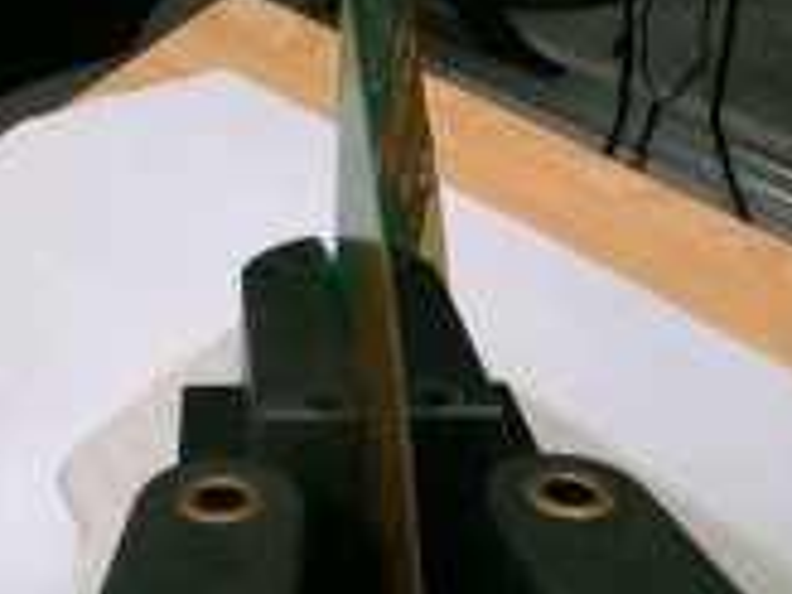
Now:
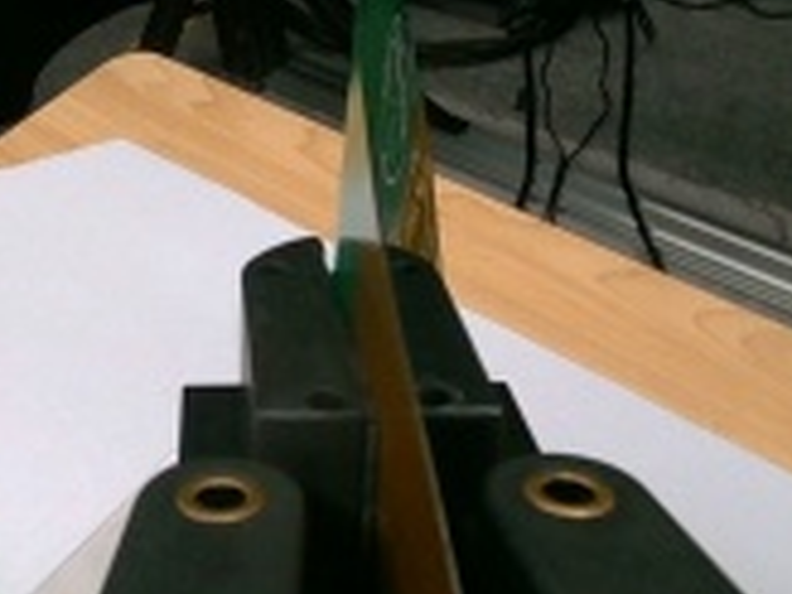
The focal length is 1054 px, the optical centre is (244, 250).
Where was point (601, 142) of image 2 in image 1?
[695, 89]
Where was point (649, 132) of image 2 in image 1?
[745, 80]
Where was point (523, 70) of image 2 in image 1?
[623, 16]
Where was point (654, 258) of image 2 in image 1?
[739, 204]
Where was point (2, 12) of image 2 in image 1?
out of view
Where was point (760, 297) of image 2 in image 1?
out of view
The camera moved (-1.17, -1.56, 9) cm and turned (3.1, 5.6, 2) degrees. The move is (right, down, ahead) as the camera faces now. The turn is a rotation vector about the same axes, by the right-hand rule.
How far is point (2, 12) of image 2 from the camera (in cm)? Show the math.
Same point in image 1: out of view, so can't triangulate
Estimated depth: about 137.7 cm
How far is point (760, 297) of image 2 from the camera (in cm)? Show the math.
Same point in image 1: out of view, so can't triangulate
Estimated depth: about 124.3 cm
